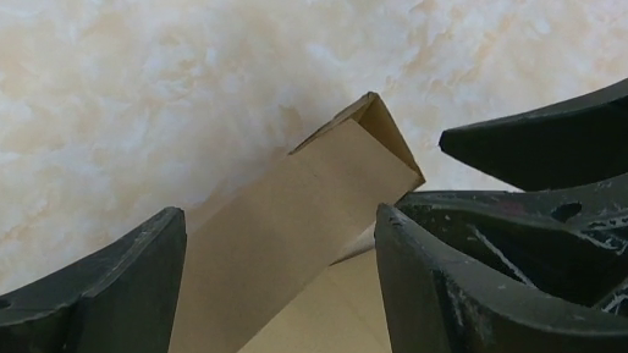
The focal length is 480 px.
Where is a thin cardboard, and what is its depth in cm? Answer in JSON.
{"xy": [288, 226], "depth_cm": 20.2}
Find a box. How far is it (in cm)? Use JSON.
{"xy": [277, 334], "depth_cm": 28.7}
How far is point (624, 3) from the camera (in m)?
0.395
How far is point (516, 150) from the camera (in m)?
0.212
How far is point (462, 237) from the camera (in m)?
0.183
